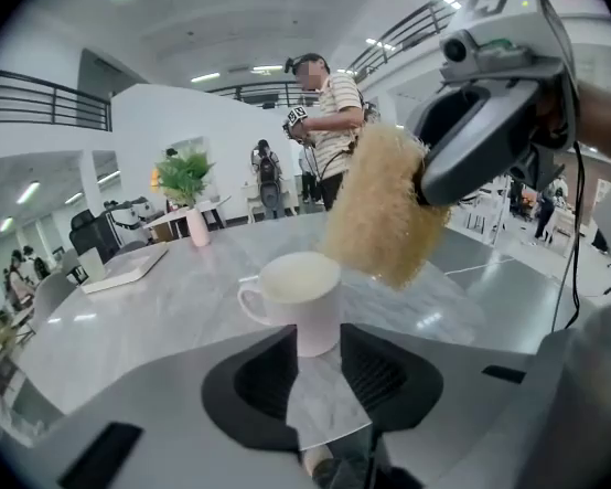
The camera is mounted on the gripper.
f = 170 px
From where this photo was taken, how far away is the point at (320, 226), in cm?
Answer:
The point at (320, 226) sits about 53.2 cm away.
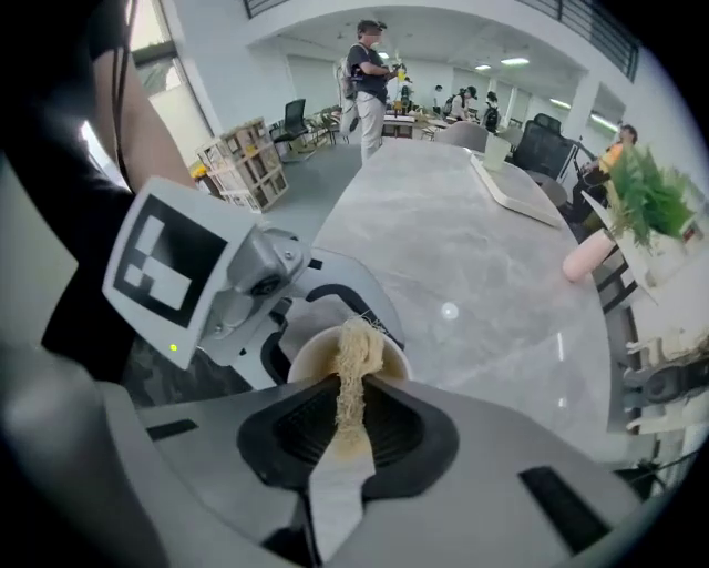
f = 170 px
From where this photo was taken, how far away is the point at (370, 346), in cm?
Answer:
The point at (370, 346) sits about 11.0 cm away.
